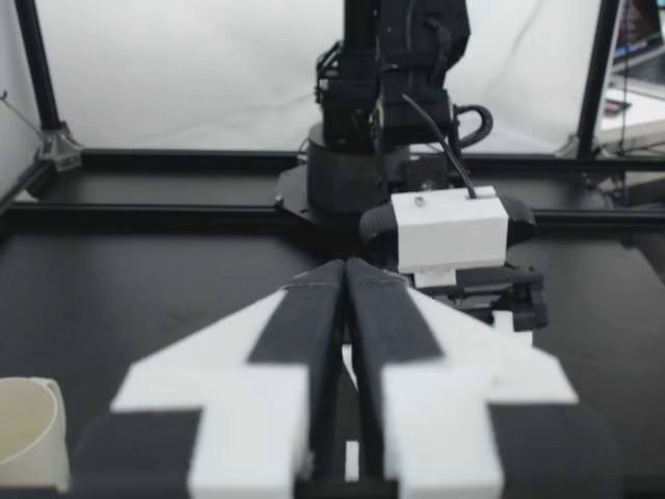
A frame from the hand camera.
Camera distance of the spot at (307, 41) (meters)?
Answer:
Depth: 0.89 m.
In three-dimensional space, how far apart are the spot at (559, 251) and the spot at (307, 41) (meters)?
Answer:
They're about 0.44 m apart.
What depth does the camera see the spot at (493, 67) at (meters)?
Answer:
Around 0.91 m.
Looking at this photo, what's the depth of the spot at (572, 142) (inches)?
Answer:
The spot at (572, 142) sits about 36 in away.
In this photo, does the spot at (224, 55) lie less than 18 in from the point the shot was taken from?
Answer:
No
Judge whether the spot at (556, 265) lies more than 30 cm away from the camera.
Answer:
Yes
